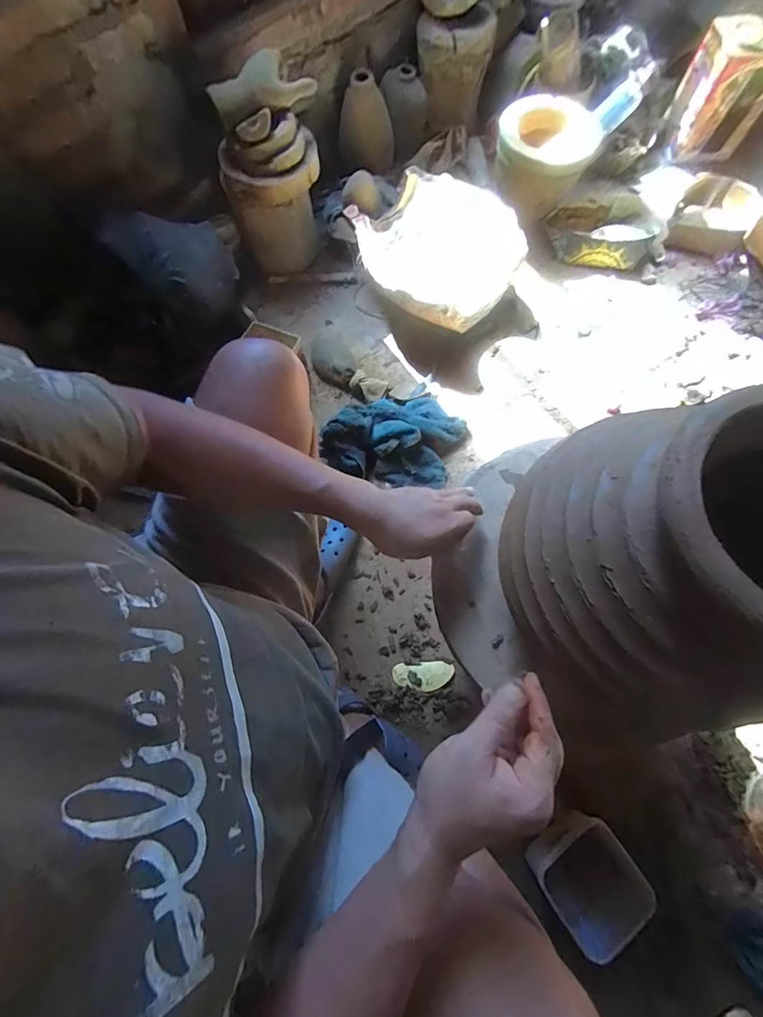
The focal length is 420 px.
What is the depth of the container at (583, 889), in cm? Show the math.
Edges: (552, 823), (632, 941)
Actual span ≈ 21.5 cm
Span in the image = sqrt((632 - 552)^2 + (941 - 823)^2) = 143 px
Distance = focal length * actual span / span in the image = 420 * 21.5 / 143 = 63.1 cm
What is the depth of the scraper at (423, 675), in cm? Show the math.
Edges: (392, 678), (455, 673)
Actual span ≈ 11.6 cm
Span in the image = sqrt((455 - 392)^2 + (678 - 673)^2) = 63 px
Distance = focal length * actual span / span in the image = 420 * 11.6 / 63 = 77.3 cm
